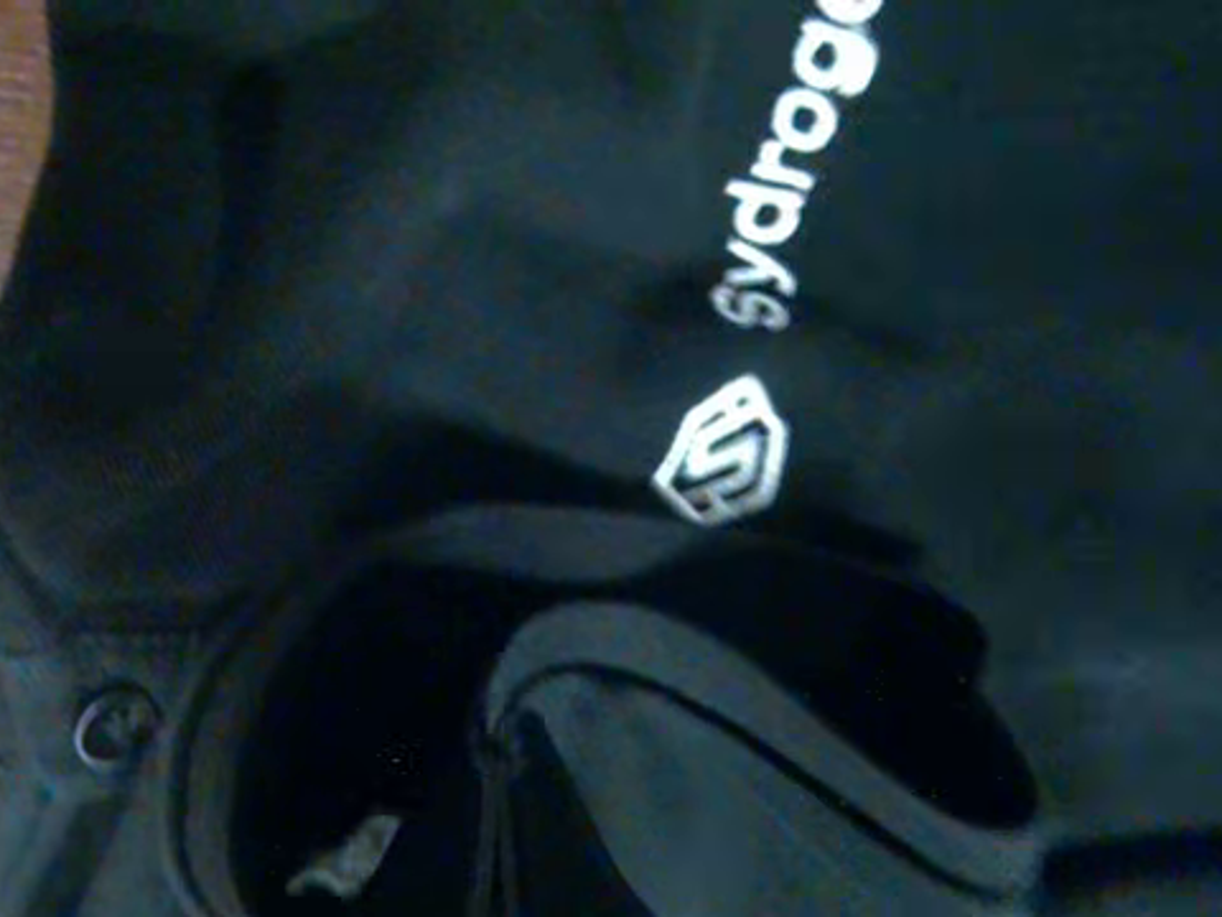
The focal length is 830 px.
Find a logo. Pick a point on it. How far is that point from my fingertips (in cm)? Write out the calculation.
Where the fingertips would meet: at (497, 753), depth ~ 9.5 cm
Logo: at (716, 480), depth ~ 12.7 cm
Ahead = object depth - fingertip depth = 12.7 - 9.5 = 3.2 cm
Right of the fingertips ~ 3.3 cm
Down from the fingertips ~ -3.1 cm
Straight-line distance = sqrt(ahead**2 + right**2 + down**2) = sqrt(3.2**2 + 3.3**2 + (-3.1)**2) = 5.5 cm
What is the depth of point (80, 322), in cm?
11.4
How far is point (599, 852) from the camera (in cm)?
6.3
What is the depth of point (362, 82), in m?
0.111
